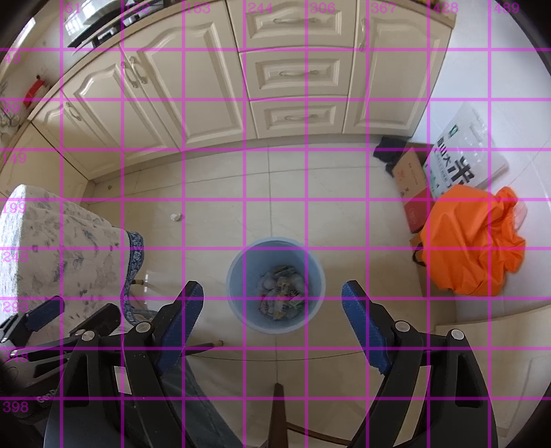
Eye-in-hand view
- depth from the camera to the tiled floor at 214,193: 938mm
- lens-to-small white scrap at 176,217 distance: 899mm
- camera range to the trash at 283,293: 683mm
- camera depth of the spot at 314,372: 602mm
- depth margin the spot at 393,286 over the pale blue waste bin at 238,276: 132mm
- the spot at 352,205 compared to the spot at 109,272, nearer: the spot at 109,272
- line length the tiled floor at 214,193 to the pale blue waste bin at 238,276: 502mm
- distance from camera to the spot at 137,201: 987mm
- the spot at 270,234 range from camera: 829mm
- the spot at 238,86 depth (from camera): 670mm
